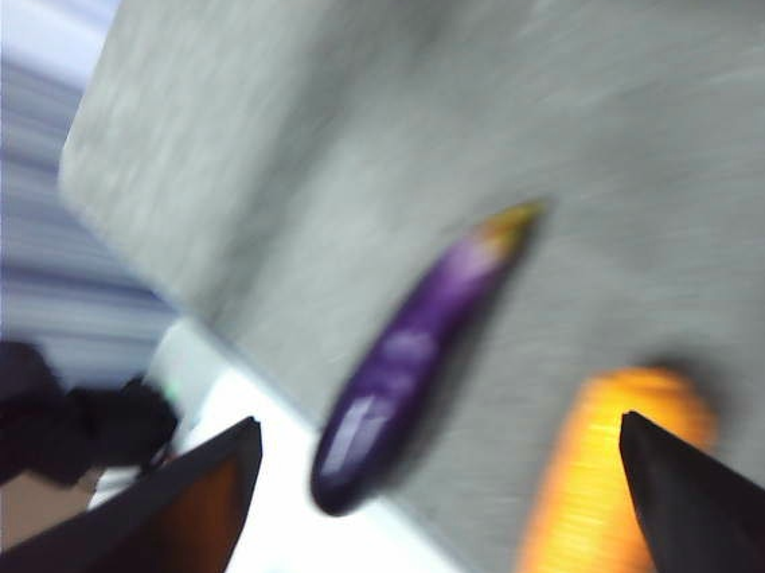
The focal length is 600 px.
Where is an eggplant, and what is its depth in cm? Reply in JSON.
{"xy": [410, 357], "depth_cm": 30.6}
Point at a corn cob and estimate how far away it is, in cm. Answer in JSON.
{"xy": [605, 492], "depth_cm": 23.4}
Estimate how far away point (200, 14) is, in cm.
53.9
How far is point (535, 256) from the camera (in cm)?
31.5
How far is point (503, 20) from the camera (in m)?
0.350
